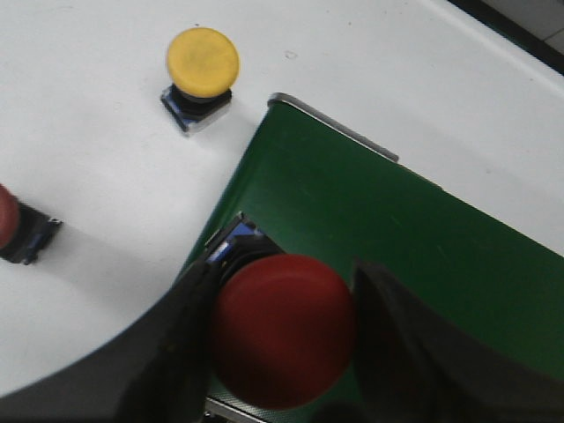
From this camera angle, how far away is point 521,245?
258 mm

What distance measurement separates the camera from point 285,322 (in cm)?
10.5

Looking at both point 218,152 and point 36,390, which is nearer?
point 36,390

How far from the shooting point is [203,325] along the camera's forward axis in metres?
0.103

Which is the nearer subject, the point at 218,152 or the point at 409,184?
the point at 409,184

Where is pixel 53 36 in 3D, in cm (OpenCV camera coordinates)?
(-15.0, -10.2, 28.5)

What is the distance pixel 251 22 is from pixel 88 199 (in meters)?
0.170

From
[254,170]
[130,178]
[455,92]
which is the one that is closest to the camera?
[254,170]

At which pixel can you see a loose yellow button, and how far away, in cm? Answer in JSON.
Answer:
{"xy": [202, 66], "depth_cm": 22.7}

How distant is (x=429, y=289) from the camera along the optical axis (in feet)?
0.790

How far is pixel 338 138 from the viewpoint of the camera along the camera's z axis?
0.242 metres

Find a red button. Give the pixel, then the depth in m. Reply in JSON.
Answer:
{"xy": [283, 339], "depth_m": 0.104}

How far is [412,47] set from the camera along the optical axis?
34.8cm

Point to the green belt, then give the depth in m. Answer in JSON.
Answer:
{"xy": [397, 238], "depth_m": 0.241}

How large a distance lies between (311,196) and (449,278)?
0.302 ft

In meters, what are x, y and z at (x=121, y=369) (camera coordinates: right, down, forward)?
(-0.026, 0.028, 0.069)

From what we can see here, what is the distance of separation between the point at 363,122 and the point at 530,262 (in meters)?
0.145

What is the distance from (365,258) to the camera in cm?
23.5

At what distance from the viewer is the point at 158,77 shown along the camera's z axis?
297 mm

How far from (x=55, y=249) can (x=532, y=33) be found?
400 mm
